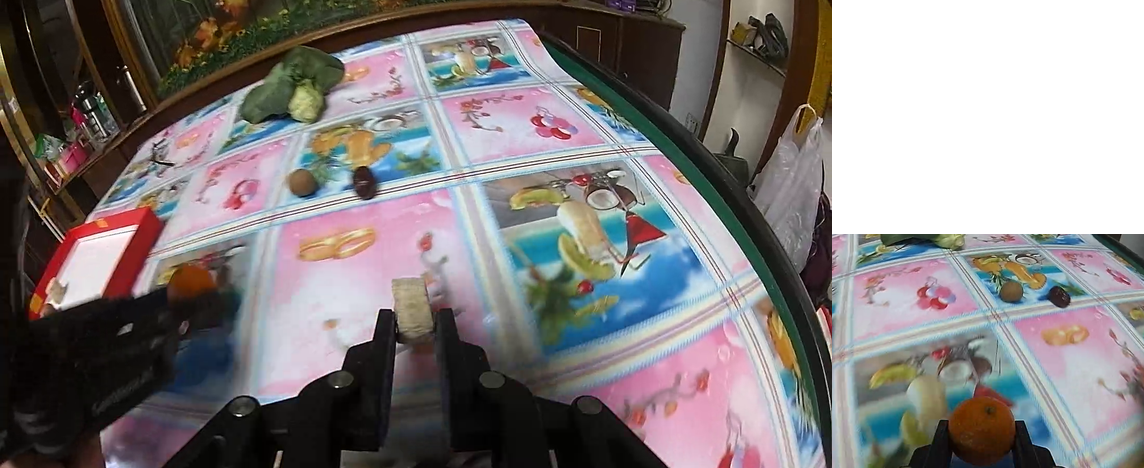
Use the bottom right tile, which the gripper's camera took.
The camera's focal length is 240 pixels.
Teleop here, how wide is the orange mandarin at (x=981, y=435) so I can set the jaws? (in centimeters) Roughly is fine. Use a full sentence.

Side to side, the width of the orange mandarin at (x=981, y=435) is about 3 centimeters.

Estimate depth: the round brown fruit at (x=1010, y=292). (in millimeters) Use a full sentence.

The camera is separated from the round brown fruit at (x=1010, y=292) by 216 millimeters.

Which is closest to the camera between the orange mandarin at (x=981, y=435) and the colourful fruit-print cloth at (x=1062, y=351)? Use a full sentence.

Of the colourful fruit-print cloth at (x=1062, y=351) and the orange mandarin at (x=981, y=435), the one nearer the lens is the orange mandarin.

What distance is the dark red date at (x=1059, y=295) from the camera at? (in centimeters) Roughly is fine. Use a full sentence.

The dark red date at (x=1059, y=295) appears at a camera distance of 22 centimeters.

